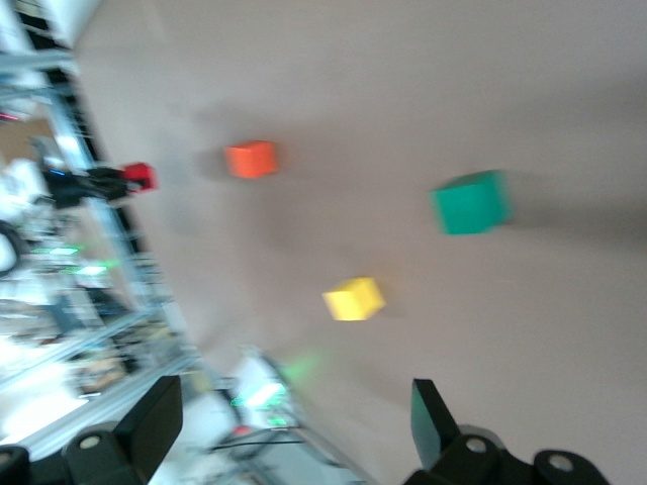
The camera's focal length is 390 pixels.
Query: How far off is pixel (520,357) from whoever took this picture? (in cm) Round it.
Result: 46 centimeters
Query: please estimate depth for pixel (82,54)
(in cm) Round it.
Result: 115 centimeters
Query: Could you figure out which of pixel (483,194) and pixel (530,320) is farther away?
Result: Pixel (530,320)
